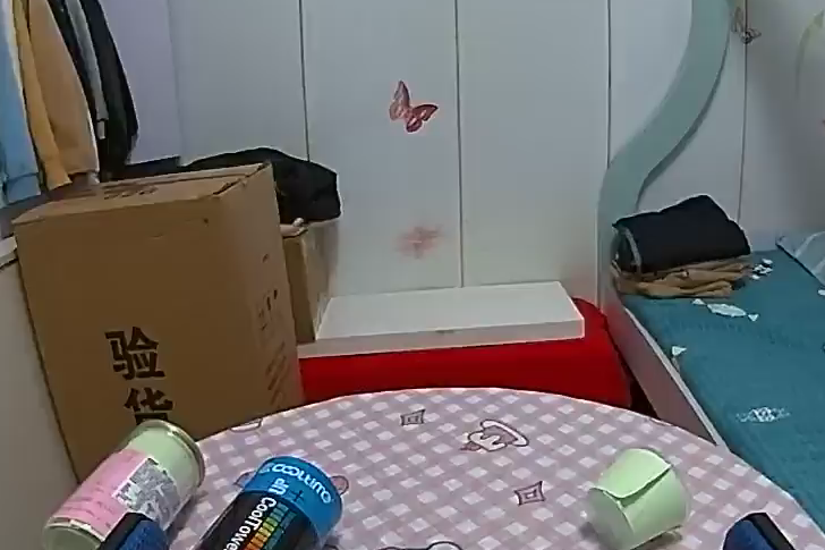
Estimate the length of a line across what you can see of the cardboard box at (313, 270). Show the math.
Real size ~ 24.1 cm
Edges: (308, 224), (320, 321)
Apparent size = sqrt((320 - 308)**2 + (321 - 224)**2) = 98 px
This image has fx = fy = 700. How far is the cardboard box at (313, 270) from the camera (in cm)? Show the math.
Distance from the camera = focal length * real size / apparent size = 700 * 24.1 / 98 = 172.1 cm
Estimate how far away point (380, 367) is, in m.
1.570
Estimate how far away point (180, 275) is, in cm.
112.0
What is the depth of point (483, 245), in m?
1.889
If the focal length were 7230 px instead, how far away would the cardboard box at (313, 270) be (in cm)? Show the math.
Distance from the camera = focal length * real size / apparent size = 7230 * 24.1 / 98 = 1778.0 cm
